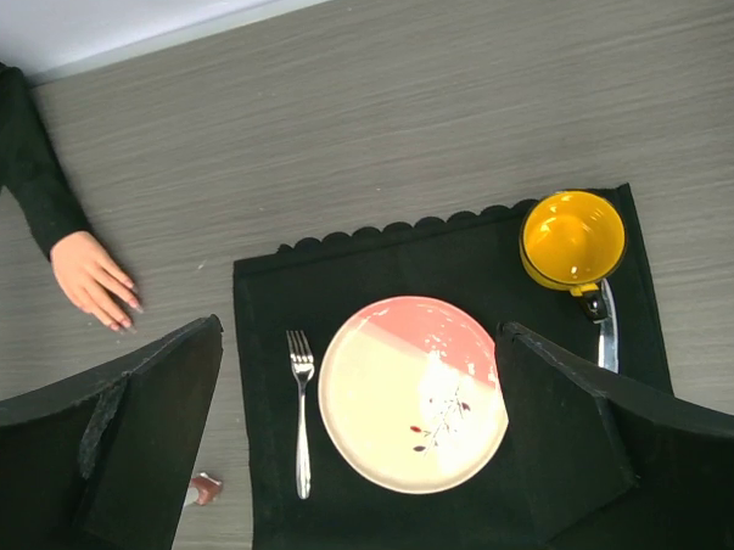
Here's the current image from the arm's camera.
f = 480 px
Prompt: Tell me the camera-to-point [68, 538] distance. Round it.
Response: I'd say 8 cm.

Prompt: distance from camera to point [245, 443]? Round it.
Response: I'd say 58 cm.

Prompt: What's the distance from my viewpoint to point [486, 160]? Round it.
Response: About 54 cm.

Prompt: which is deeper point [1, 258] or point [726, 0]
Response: Point [1, 258] is the farther one.

